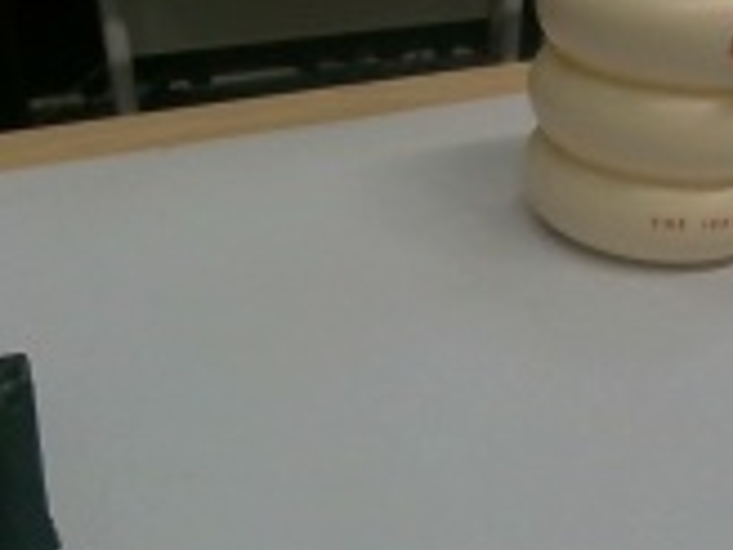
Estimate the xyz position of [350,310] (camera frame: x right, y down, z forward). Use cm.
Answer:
(-0.5, 1.2, 32.3)

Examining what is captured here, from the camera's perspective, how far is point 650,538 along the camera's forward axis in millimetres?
231

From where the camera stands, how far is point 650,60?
309mm

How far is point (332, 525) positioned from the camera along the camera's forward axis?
0.237 metres

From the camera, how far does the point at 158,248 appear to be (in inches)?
14.27

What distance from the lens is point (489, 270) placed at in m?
0.346

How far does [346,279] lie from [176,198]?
0.094 m

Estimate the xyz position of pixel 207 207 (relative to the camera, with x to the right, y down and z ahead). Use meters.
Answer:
(-0.061, -0.026, 0.389)

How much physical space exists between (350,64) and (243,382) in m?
1.731

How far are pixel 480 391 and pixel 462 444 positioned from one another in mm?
25

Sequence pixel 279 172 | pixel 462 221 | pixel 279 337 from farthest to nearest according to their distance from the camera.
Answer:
1. pixel 279 172
2. pixel 462 221
3. pixel 279 337

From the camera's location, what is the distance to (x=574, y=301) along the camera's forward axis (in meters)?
0.328

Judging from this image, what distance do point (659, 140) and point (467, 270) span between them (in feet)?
0.259

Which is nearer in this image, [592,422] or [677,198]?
[592,422]

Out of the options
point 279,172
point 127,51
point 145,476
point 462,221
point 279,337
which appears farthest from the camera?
point 127,51

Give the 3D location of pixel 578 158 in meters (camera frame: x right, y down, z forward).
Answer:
(0.075, -0.041, 0.343)

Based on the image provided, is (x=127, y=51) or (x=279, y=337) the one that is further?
(x=127, y=51)

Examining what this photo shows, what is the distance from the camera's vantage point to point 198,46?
1.810 metres

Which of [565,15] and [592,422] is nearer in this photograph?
[592,422]

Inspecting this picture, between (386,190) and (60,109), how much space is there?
60.32 inches

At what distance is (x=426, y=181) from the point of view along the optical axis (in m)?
0.411

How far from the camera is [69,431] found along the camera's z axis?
27.1 cm

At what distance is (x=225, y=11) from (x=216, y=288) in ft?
5.069
